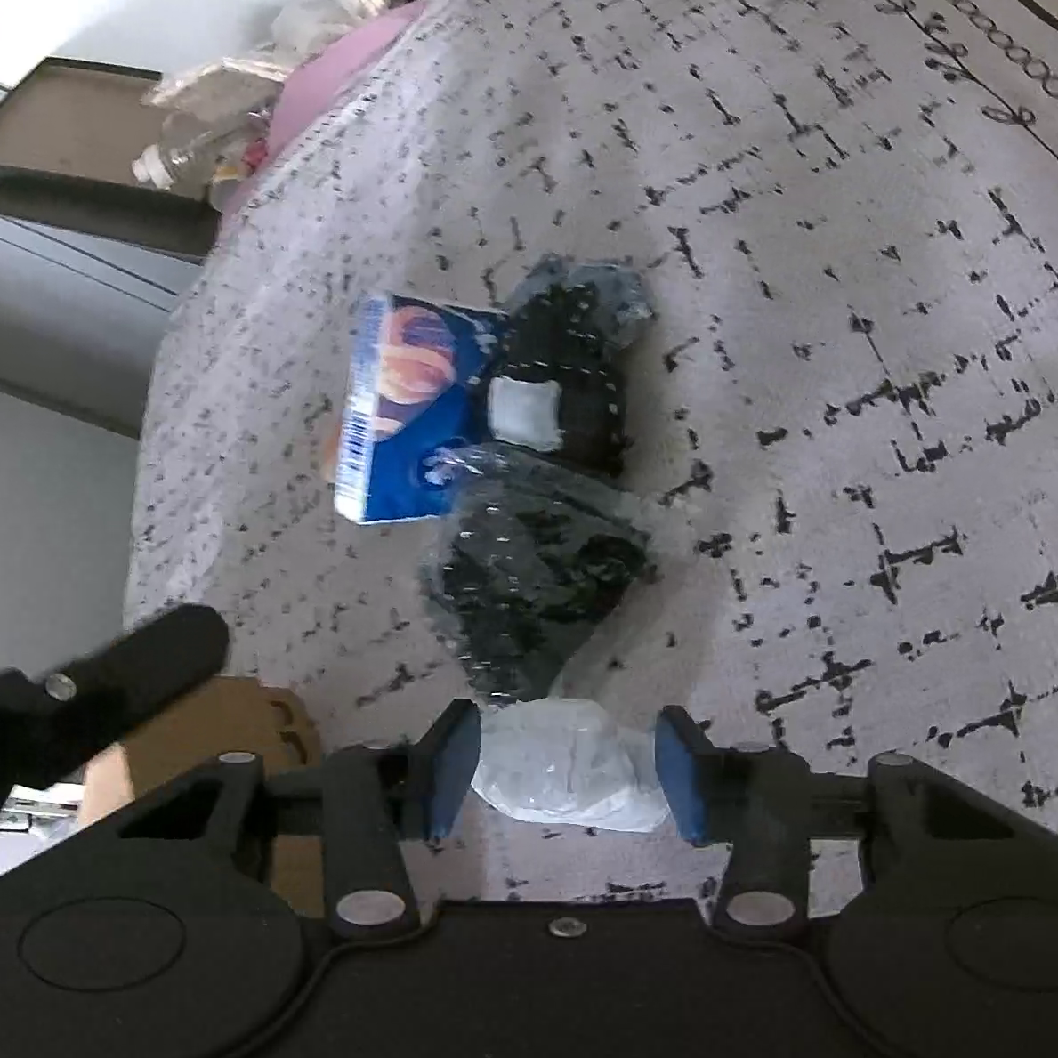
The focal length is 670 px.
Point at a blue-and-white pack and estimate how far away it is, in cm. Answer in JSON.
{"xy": [416, 357], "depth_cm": 19.1}
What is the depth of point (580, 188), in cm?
23.6
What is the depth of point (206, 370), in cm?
48.8
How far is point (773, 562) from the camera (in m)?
0.17
